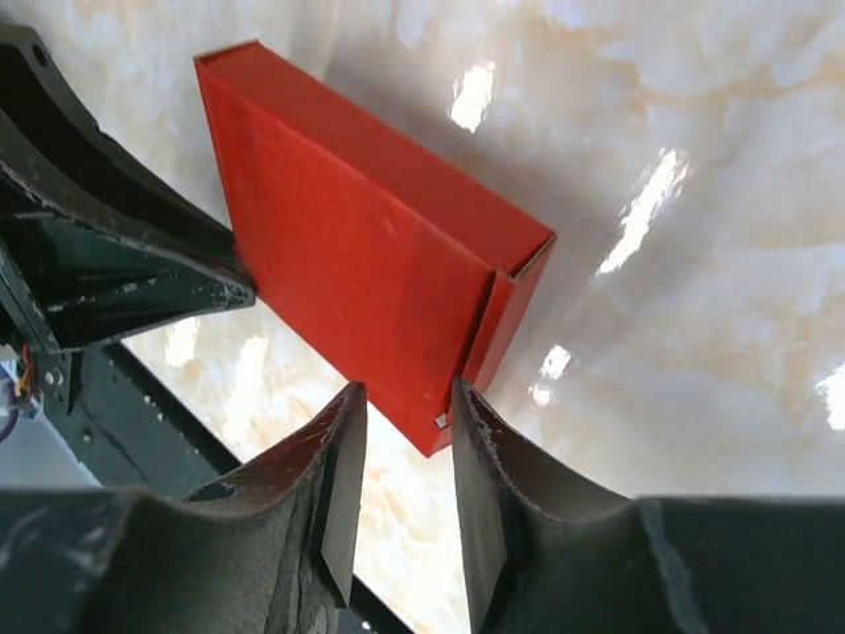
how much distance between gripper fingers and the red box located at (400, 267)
Estimated at 3.6 centimeters.
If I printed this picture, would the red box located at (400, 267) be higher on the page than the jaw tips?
Yes.
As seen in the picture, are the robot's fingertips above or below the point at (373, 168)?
The robot's fingertips appear below the point at (373, 168) in the picture.
